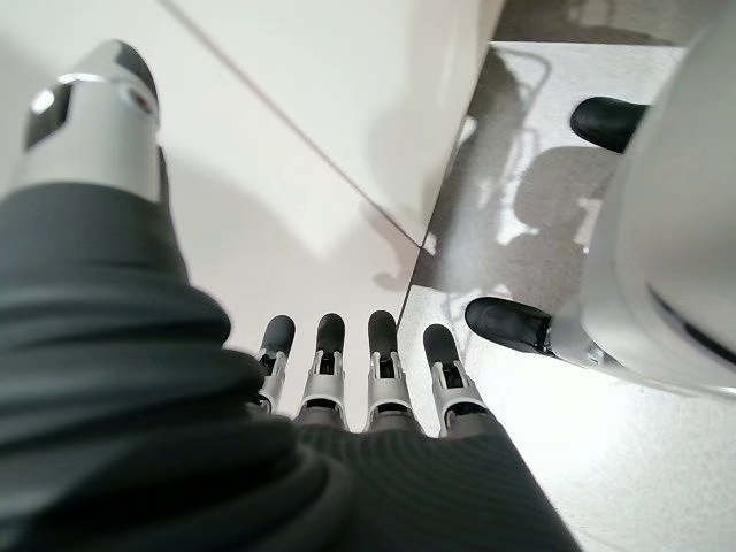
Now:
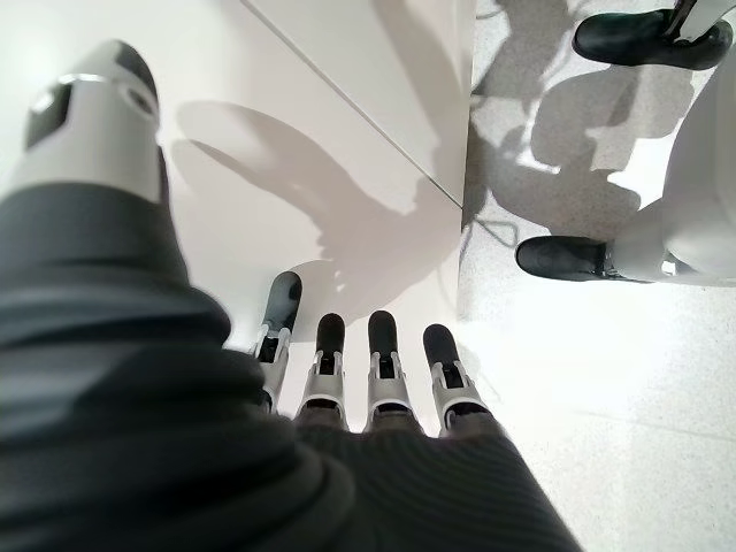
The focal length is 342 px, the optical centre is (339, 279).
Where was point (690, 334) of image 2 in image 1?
[619, 434]
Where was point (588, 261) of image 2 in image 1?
[532, 332]
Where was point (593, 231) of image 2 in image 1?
[545, 304]
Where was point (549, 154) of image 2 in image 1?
[521, 218]
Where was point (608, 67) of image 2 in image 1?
[599, 148]
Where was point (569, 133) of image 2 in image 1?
[545, 203]
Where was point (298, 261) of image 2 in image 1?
hidden
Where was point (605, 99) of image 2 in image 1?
[586, 178]
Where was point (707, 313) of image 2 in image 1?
[641, 417]
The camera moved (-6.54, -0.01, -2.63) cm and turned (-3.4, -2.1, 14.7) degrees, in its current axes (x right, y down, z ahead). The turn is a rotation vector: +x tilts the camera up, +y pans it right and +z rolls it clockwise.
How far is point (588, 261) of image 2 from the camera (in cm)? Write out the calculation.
Same point in image 1: (532, 332)
Lens distortion: small
Corrected for the turn = (532, 332) rotated by (3.4, 2.1, -14.7) degrees = (553, 259)
Disparity in x = 553 - 588 = -35 px
Pixels from centre = 553 - 339 = 214 px
Depth = (focal length · move right - pixels from centre · move ahead) / disparity = (342 · (-6.54) - 214 · (-2.63)) / (-35) = (-2236.68 - (-562.82)) / (-35) = -1673.86 / (-35) = 47.8 cm
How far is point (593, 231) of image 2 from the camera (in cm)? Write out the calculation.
Same point in image 1: (545, 304)
Lens distortion: small
Corrected for the turn = (545, 304) rotated by (3.4, 2.1, -14.7) degrees = (560, 228)
Disparity in x = 560 - 593 = -33 px
Pixels from centre = 560 - 339 = 221 px
Depth = (focal length · move right - pixels from centre · move ahead) / disparity = (342 · (-6.54) - 221 · (-2.63)) / (-33) = (-2236.68 - (-581.23)) / (-33) = -1655.45 / (-33) = 50.2 cm
